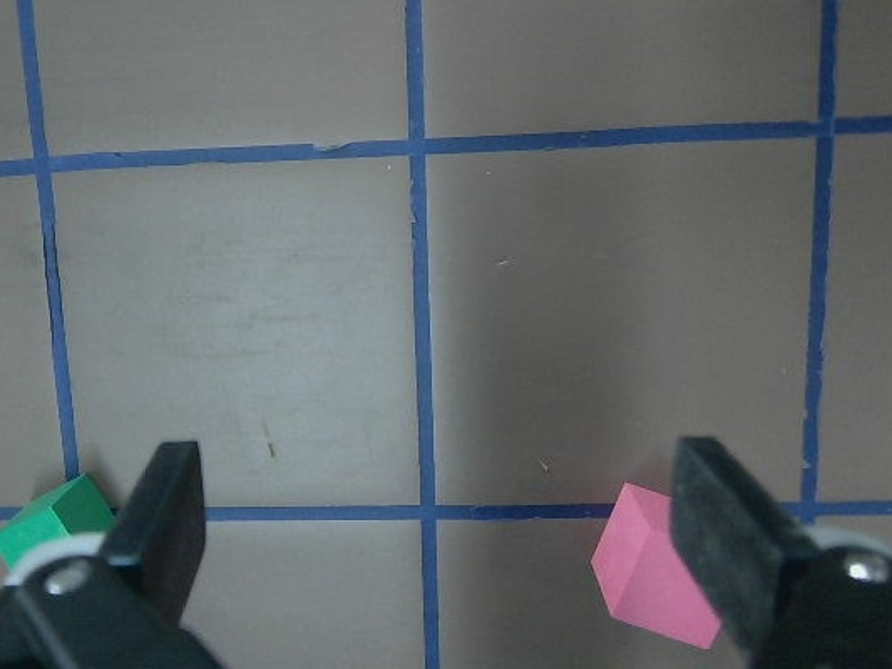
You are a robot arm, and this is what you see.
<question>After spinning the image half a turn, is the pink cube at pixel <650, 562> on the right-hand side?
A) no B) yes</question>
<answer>A)</answer>
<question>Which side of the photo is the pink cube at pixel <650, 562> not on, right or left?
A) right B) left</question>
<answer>B)</answer>
